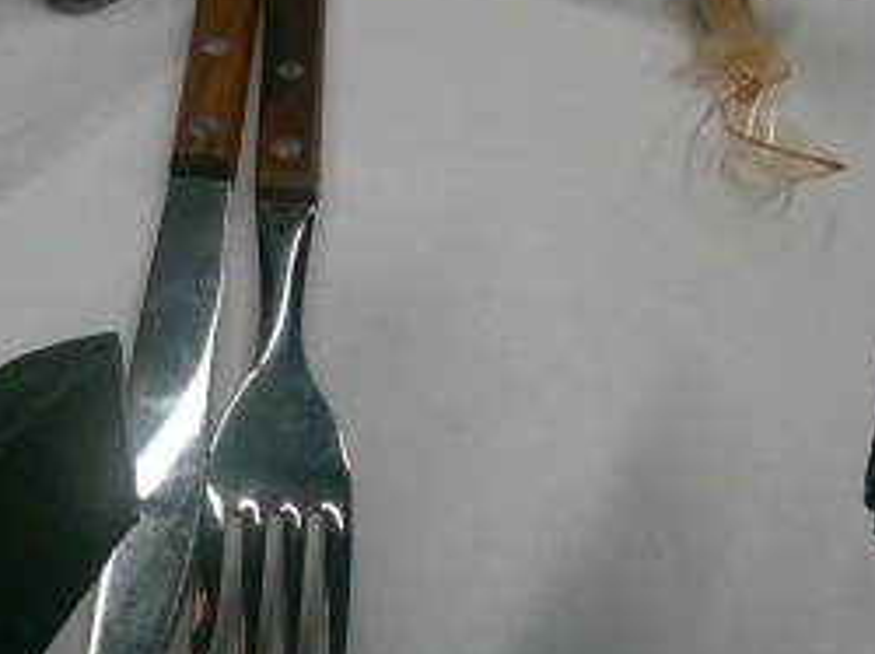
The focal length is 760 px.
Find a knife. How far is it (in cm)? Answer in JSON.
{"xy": [145, 578], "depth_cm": 11.4}
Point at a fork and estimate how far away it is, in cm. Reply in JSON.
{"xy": [278, 456], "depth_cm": 12.8}
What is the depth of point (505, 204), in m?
0.174
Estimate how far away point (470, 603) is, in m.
0.120
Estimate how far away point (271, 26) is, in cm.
18.6
